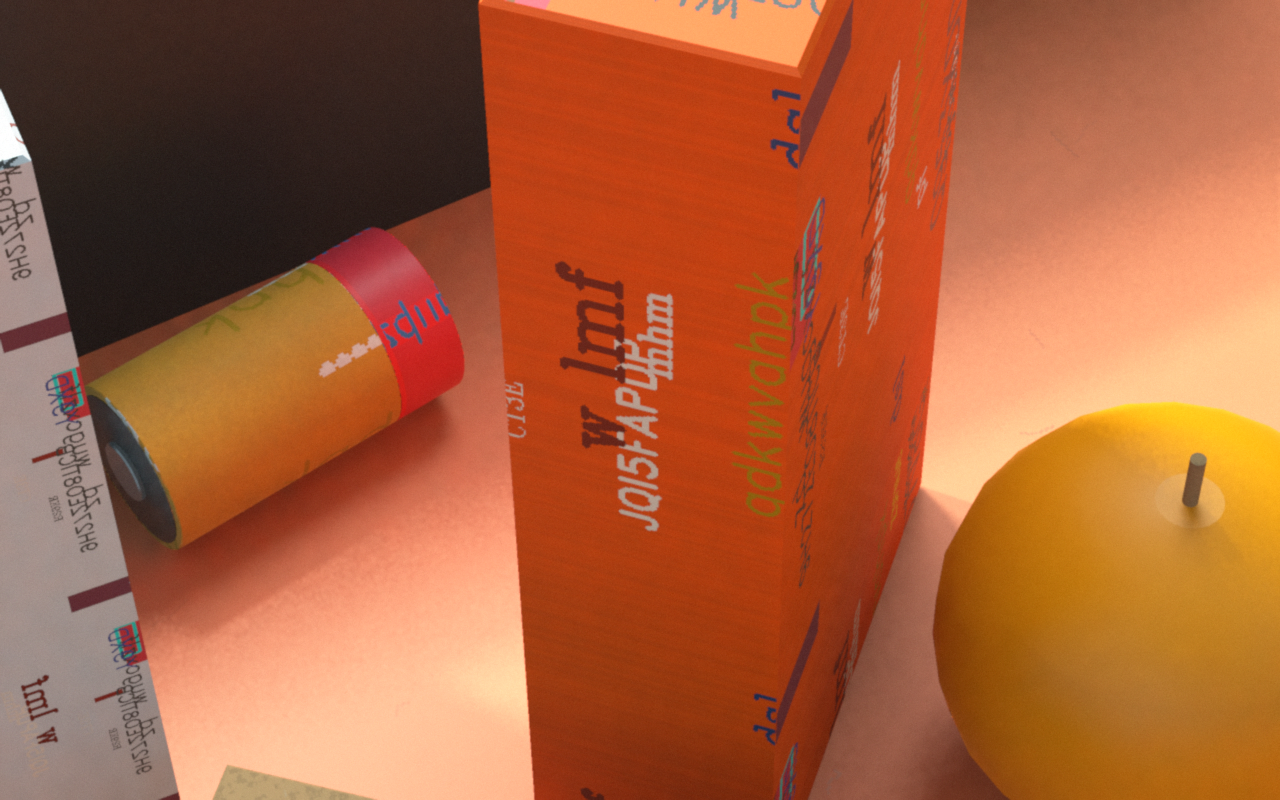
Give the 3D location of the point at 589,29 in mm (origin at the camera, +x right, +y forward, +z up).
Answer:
(-6, 365, 43)

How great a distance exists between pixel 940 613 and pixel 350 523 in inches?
4.66

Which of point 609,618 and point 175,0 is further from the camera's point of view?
point 175,0

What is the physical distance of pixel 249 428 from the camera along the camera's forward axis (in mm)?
537

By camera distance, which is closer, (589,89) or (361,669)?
(589,89)

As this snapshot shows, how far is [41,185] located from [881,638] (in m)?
0.17

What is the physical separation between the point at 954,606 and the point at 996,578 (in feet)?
0.04

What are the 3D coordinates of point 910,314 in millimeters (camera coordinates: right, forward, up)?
(43, 494, 14)

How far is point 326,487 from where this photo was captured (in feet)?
1.85

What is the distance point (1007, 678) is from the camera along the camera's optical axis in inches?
18.74

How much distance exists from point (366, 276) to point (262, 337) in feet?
0.07

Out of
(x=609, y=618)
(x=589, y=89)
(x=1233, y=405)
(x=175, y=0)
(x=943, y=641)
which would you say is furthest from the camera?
(x=1233, y=405)

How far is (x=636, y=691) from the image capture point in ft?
1.54

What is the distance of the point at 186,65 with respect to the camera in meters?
0.55

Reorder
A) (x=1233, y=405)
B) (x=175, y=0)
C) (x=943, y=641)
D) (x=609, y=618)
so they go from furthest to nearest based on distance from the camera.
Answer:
1. (x=1233, y=405)
2. (x=175, y=0)
3. (x=943, y=641)
4. (x=609, y=618)

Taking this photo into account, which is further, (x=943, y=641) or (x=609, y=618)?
(x=943, y=641)

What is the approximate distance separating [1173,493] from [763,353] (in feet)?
0.33

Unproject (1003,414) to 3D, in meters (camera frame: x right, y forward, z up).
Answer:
(0.067, 0.572, -0.003)

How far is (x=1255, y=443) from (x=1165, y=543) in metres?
0.03

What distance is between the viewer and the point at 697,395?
1.346ft

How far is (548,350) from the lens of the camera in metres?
0.41

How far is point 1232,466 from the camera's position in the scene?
47.9 centimetres

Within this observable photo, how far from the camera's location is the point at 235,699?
0.53 meters
